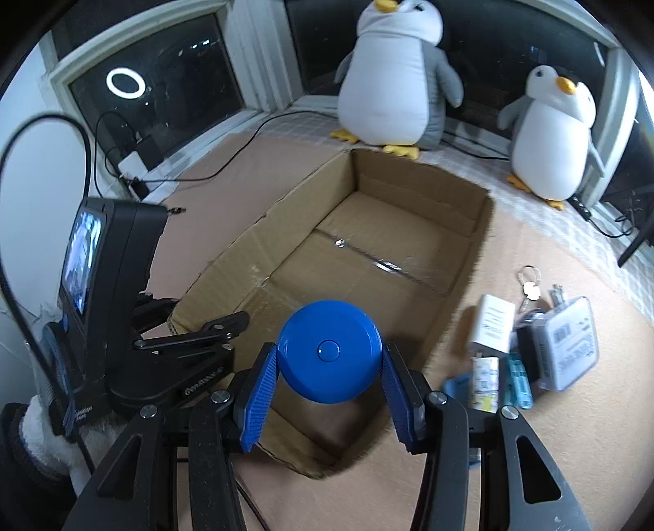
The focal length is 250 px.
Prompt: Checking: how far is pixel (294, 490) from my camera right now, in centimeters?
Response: 14.7 centimeters

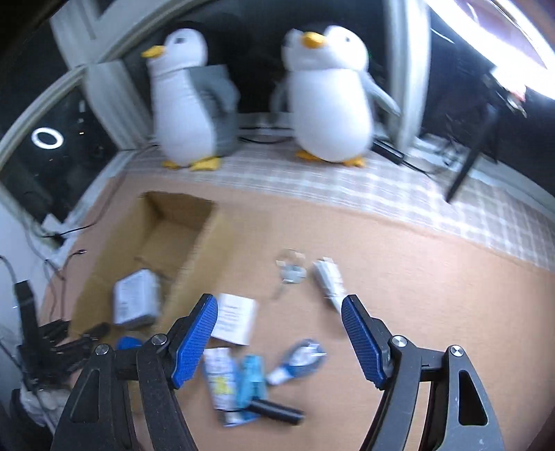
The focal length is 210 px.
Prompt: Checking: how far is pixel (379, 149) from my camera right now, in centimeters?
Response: 30.0 centimeters

